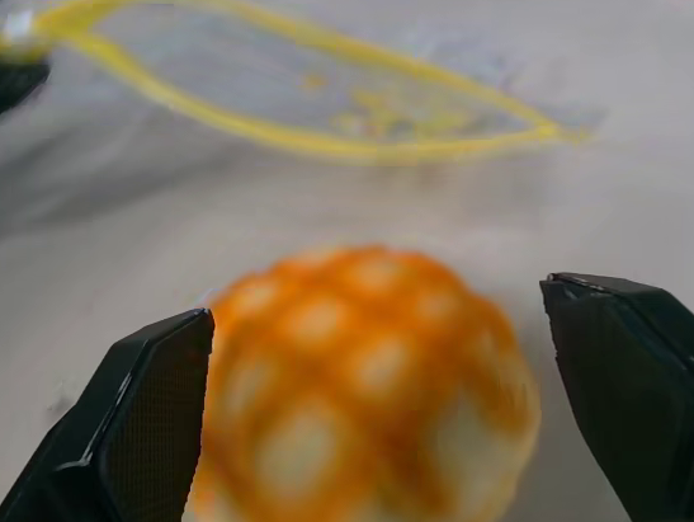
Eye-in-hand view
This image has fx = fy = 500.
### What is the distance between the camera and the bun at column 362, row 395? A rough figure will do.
About 10 centimetres.

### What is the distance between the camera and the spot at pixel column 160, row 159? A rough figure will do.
About 22 centimetres.

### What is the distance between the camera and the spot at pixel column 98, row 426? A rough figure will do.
About 6 centimetres.

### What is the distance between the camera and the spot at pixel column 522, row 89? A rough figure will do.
About 23 centimetres.

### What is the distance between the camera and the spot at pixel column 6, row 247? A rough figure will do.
About 19 centimetres.

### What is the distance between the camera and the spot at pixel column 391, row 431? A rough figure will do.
About 9 centimetres.

